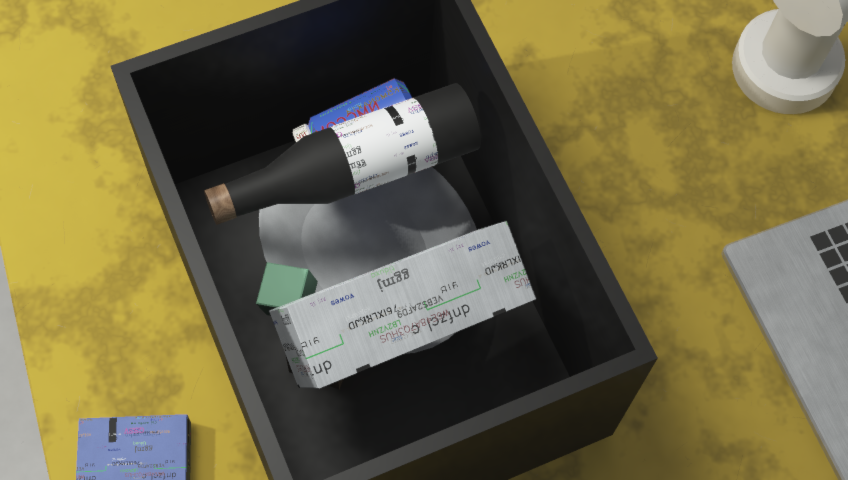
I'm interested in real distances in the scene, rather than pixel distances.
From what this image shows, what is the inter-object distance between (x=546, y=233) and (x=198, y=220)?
35.3cm

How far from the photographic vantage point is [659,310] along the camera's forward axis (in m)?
1.29

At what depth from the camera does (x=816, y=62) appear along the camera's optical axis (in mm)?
1326

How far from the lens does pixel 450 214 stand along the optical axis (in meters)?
1.30

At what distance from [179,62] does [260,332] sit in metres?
0.27

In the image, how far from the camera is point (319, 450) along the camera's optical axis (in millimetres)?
1222

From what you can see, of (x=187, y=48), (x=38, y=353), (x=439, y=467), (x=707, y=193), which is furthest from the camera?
(x=707, y=193)

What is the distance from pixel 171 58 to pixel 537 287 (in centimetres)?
38.6

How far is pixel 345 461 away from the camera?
121.9 cm

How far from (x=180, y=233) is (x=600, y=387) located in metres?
0.34

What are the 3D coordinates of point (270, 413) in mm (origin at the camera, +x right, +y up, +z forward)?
(-138, -156, 1234)

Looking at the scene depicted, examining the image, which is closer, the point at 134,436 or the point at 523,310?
the point at 134,436

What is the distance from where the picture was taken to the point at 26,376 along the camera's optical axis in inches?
83.63

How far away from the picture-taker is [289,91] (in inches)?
49.40

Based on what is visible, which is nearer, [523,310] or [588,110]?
[523,310]

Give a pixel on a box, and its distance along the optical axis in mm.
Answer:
(402, 306), 1084 mm

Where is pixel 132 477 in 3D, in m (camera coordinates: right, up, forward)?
(-0.252, -0.205, 1.182)

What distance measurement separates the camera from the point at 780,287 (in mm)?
1287
